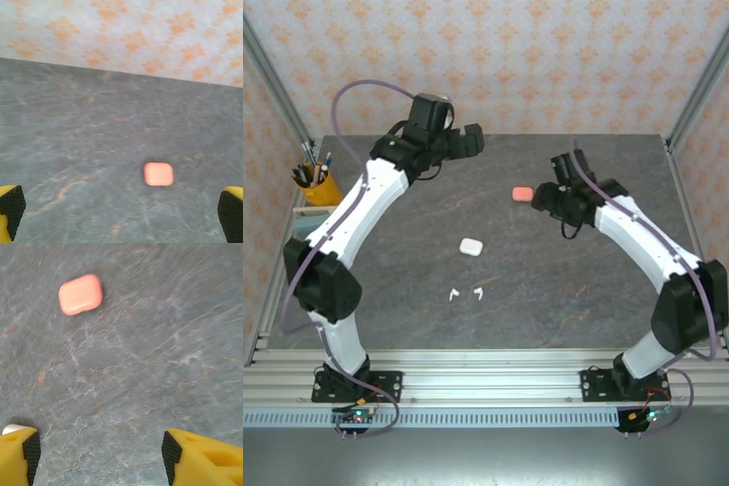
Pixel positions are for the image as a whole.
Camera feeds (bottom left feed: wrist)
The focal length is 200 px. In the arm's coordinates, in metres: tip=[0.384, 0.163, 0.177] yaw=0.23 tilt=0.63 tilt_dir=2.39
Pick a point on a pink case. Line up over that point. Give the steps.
Pink case: pixel (81, 294)
Where the gripper would land: (150, 399)
Error right in the picture ≈ -0.082 m
Error up in the picture ≈ 0.133 m
Picture right, in the arm's axes = (cos(yaw), sin(yaw)) = (cos(0.23), sin(0.23)) = (0.974, 0.228)
Picture up, in the arm's axes = (-sin(yaw), cos(yaw)) = (-0.228, 0.974)
Move = error right × picture right + error up × picture up = -0.082 × (0.974, 0.228) + 0.133 × (-0.228, 0.974) = (-0.110, 0.111) m
Goal = tip + move = (0.384, 0.163) + (-0.110, 0.111) = (0.274, 0.274) m
Length of the move = √((-0.110)² + 0.111²) = 0.156 m
Already lined up (within 0.02 m)? 0.156 ≥ 0.02, so no
